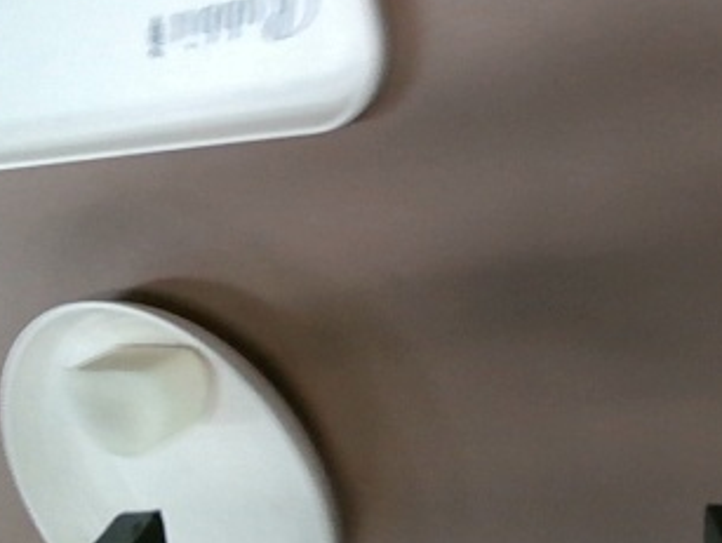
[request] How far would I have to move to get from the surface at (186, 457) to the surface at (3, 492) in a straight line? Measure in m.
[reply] 0.168
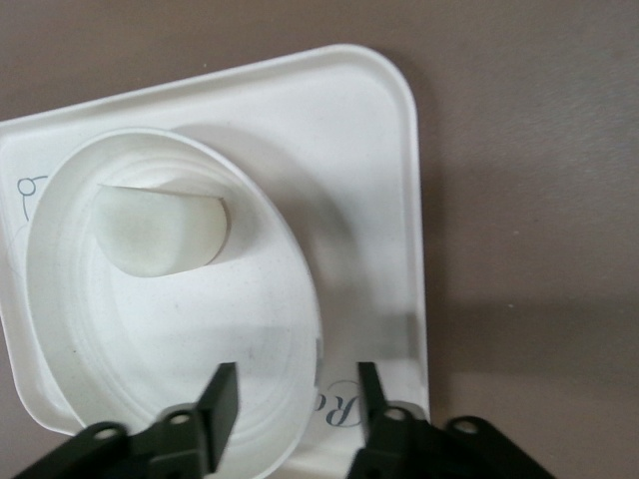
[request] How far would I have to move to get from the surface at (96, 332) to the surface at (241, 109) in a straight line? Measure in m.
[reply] 0.182
